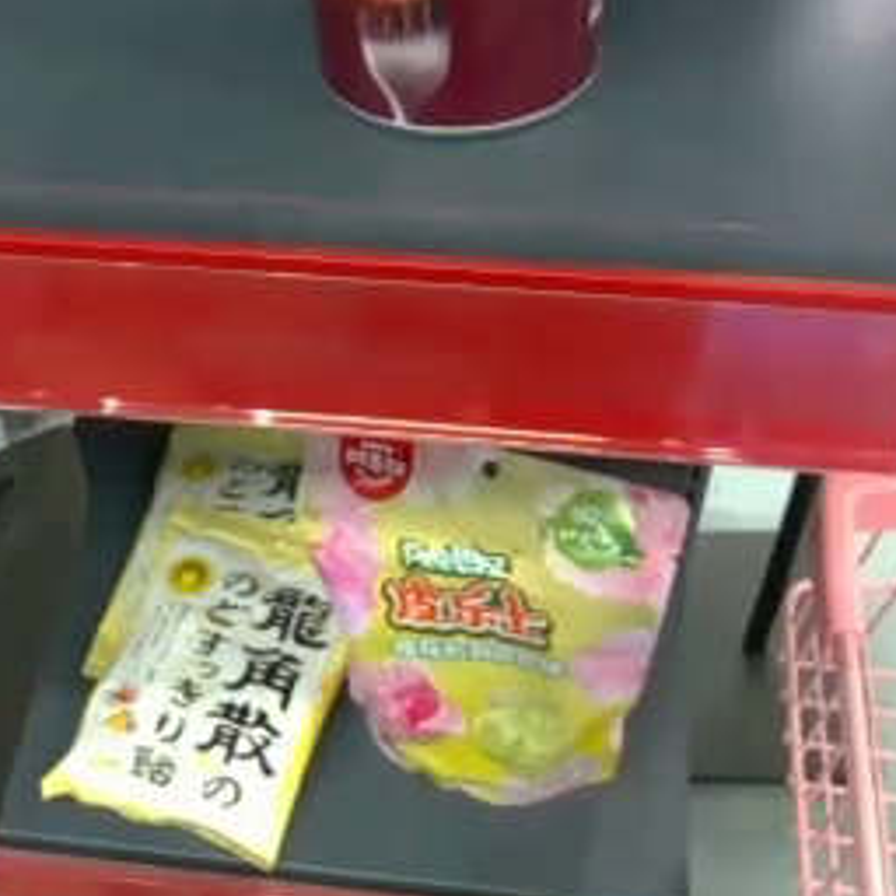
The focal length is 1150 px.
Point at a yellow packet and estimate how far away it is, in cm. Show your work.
Location: (498, 554)
Edges: (327, 580), (648, 666)
Apparent size = sqrt((648 - 327)^2 + (666 - 580)^2) = 332 px
True size ≈ 15.1 cm
Distance = focal length * true size / apparent size = 1150 * 15.1 / 332 = 52.3 cm
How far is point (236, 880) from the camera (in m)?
0.59
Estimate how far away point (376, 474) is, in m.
0.51
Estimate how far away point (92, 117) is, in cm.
26.1
